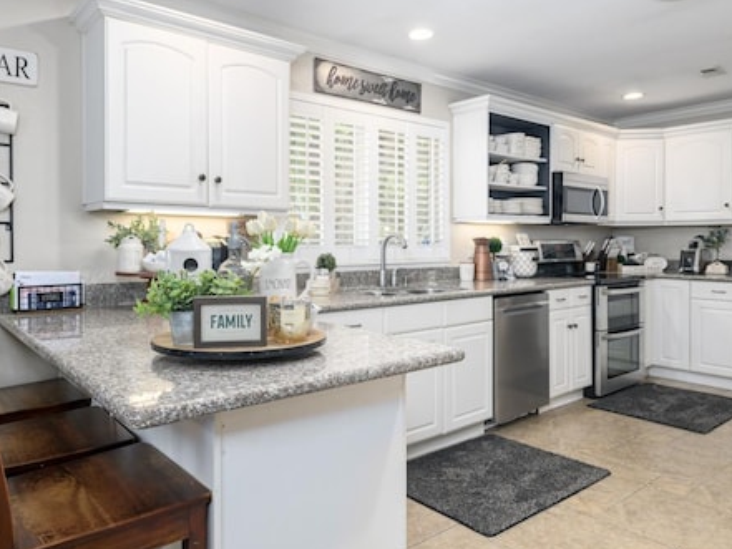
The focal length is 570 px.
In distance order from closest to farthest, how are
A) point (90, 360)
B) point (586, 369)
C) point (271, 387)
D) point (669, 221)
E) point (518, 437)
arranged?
point (271, 387) < point (90, 360) < point (518, 437) < point (586, 369) < point (669, 221)

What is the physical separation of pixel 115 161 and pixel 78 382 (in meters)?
1.43

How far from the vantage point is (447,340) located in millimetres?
3418

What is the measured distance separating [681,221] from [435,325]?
10.8 feet

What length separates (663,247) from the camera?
19.1 ft

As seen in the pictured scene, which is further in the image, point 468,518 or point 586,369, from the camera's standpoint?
point 586,369

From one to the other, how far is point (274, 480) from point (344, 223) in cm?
251

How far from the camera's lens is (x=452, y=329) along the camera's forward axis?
3451 millimetres

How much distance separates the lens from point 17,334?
2058 mm

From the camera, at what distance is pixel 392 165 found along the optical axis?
4.02m

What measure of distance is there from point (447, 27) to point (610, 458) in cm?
271

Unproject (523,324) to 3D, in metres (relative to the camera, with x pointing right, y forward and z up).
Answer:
(1.05, 3.88, -0.33)

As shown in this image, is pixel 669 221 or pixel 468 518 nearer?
pixel 468 518

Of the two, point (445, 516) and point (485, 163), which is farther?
point (485, 163)

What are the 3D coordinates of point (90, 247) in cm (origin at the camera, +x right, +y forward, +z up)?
(-135, 272, 13)

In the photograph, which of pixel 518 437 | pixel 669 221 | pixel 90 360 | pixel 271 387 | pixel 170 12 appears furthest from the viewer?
pixel 669 221

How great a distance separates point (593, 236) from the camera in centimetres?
598

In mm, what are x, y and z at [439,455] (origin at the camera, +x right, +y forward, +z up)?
(420, 3382, -1050)

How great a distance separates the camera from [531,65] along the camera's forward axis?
13.9 feet

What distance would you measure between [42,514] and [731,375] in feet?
16.8

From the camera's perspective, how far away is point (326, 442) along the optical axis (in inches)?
59.0

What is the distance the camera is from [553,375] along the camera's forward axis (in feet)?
13.7

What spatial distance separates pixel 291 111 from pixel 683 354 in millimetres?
3942
